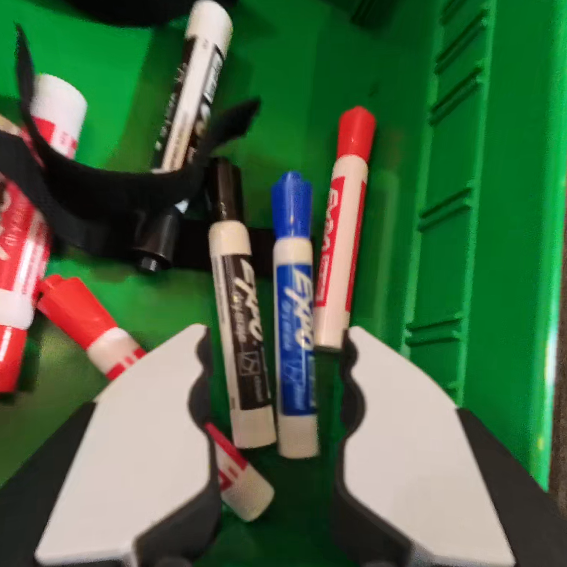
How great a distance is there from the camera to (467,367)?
0.13 meters

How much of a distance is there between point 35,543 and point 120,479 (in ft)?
0.05

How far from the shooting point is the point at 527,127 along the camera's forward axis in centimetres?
13.6

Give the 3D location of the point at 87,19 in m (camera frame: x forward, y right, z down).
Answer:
(0.193, -0.084, -0.108)

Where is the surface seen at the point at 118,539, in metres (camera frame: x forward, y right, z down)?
(0.057, -0.026, 0.041)

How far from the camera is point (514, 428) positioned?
4.13 inches

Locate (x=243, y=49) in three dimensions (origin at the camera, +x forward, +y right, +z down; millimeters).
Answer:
(218, -20, -109)

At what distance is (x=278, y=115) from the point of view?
0.22m

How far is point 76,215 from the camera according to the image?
158 mm

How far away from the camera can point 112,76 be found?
0.627 ft

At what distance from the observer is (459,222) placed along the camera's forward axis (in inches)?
5.83

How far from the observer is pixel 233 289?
0.16 meters

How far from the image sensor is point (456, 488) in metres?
0.07

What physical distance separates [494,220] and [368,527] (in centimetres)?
10.8
